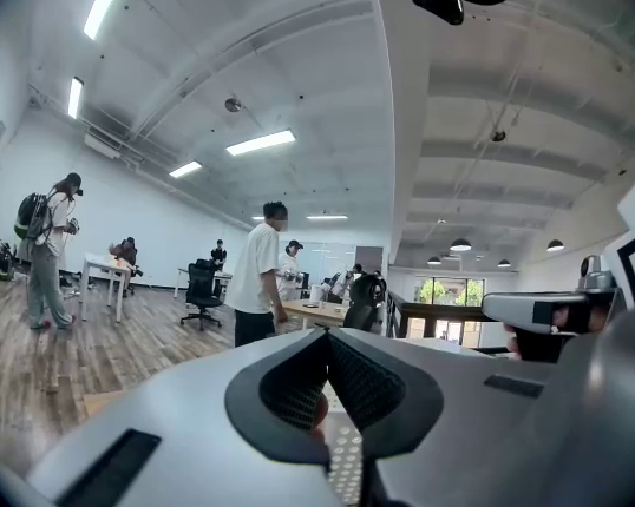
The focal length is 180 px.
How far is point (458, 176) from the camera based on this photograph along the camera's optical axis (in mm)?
3180

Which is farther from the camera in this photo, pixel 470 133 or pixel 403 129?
pixel 470 133

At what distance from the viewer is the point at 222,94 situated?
2.077 metres

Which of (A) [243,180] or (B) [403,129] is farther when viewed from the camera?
(A) [243,180]

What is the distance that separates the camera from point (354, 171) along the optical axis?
12.795 ft

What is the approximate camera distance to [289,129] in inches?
76.84

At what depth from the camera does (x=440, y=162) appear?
9.645ft

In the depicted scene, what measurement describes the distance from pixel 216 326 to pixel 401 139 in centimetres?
371.5

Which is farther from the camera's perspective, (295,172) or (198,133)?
(295,172)

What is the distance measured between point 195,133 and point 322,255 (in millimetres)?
4821

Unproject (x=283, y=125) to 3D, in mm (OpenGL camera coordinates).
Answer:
(-636, 2326, -2781)

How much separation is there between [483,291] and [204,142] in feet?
30.347

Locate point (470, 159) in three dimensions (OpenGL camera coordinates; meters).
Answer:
(3.081, 1.874, -2.616)

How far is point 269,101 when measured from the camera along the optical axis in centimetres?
226.6

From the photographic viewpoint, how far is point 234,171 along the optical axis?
4421 mm

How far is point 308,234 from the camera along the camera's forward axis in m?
6.144

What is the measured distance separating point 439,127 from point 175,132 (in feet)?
17.218

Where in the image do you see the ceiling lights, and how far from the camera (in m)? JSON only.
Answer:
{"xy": [262, 144], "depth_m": 2.230}
